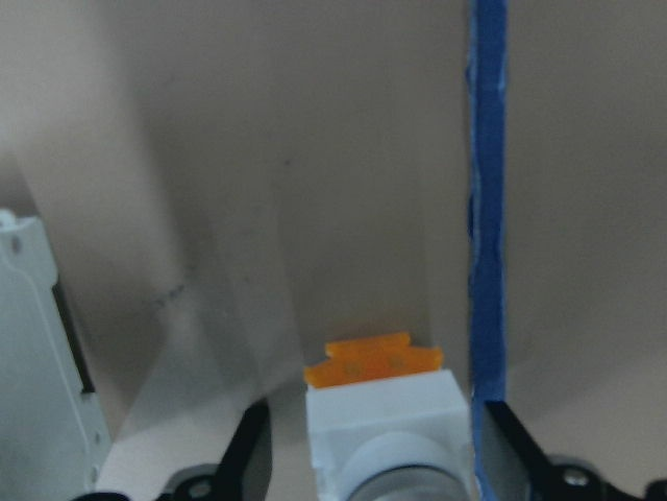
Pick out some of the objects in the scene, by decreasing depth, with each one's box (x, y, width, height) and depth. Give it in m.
orange plastic part: [304, 332, 140, 56], 0.129 m
blue tape strip: [468, 0, 39, 501], 0.111 m

